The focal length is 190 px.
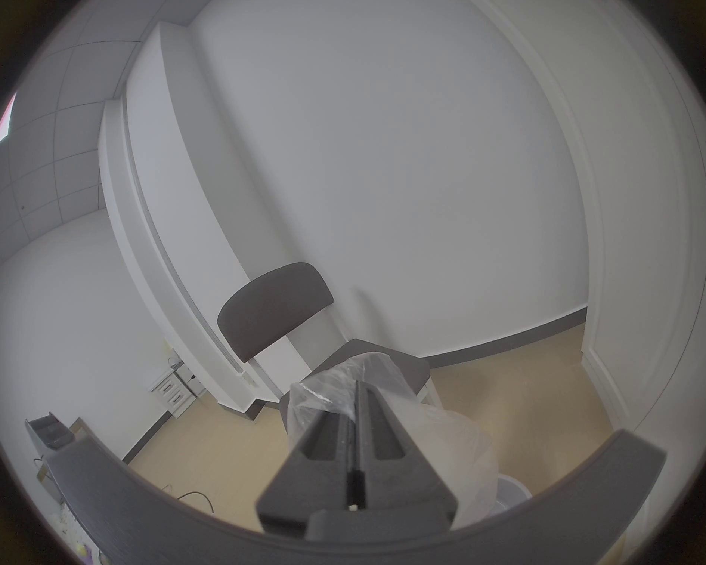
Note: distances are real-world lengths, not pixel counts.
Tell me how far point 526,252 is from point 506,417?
2.017ft

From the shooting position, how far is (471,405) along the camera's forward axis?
62.5 centimetres

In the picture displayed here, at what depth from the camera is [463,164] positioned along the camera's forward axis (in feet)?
1.749

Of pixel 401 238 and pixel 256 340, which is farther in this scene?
pixel 401 238

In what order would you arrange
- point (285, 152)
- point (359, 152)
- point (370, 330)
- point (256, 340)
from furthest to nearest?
point (370, 330), point (285, 152), point (359, 152), point (256, 340)

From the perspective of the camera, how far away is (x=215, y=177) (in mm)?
609

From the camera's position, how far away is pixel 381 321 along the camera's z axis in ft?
2.922

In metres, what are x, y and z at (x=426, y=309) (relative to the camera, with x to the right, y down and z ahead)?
(0.315, 0.114, 0.795)

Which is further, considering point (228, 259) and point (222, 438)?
point (222, 438)

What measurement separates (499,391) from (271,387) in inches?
34.68

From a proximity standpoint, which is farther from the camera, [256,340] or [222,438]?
[222,438]

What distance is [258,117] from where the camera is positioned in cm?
64.1

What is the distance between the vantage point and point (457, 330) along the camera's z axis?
78.8 centimetres

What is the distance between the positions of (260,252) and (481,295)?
2.982 feet

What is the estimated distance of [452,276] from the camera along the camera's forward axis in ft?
2.306

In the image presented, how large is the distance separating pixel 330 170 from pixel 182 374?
8.872ft

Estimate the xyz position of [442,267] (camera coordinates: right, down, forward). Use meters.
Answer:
(0.344, -0.057, 0.702)

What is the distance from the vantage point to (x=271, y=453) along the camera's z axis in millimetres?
797

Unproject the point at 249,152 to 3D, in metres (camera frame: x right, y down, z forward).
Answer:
(-0.479, -0.604, 0.726)

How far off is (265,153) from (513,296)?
3.990 ft

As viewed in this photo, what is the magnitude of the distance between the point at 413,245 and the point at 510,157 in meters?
0.476

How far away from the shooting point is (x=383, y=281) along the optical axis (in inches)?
31.65

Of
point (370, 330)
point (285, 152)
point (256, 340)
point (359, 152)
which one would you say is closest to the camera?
point (256, 340)
